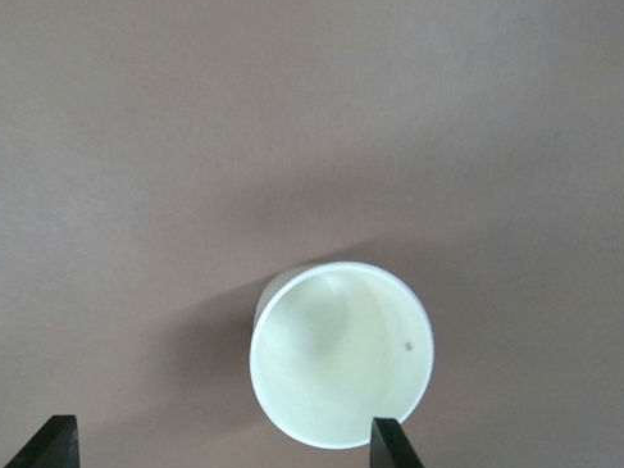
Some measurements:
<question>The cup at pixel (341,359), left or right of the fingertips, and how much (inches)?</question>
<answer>2 inches right</answer>
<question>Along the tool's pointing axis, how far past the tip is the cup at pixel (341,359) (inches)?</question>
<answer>Approx. 4 inches</answer>
